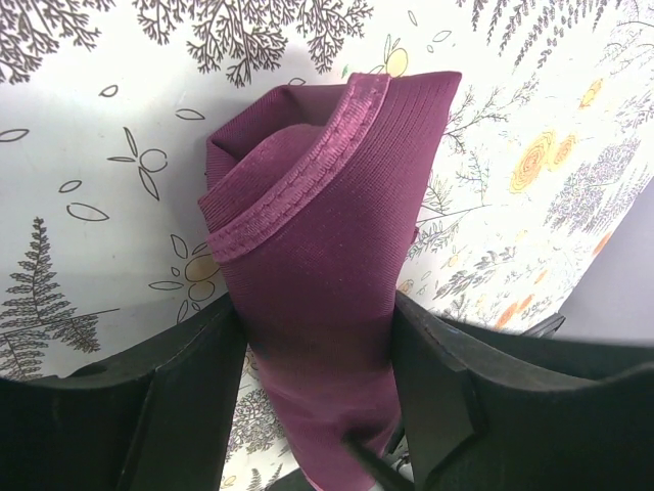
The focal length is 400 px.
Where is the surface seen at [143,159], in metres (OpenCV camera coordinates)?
(-0.044, -0.023, 0.101)

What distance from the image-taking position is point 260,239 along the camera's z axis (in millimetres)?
100

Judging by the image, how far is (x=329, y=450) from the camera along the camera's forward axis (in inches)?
7.16

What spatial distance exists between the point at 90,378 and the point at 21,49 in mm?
63

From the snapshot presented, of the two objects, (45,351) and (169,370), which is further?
(45,351)

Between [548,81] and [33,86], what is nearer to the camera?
[33,86]

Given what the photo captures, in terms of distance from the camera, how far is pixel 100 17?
80 mm

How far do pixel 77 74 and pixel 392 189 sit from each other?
73 millimetres

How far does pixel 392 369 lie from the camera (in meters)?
0.136

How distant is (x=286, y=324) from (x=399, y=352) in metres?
0.036

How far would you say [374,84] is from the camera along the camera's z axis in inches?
3.48

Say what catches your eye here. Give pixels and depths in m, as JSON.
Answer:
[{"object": "rolled cloth", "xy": [318, 205], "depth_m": 0.095}]

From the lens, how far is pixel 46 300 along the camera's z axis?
10.5 centimetres

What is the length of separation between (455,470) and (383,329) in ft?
0.177

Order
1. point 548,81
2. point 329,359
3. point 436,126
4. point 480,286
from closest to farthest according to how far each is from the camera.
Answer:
1. point 436,126
2. point 329,359
3. point 548,81
4. point 480,286

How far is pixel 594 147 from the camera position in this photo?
0.302m

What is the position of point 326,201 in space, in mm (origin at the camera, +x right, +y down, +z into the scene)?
(2, -11, 95)

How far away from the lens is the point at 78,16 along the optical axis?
0.256ft
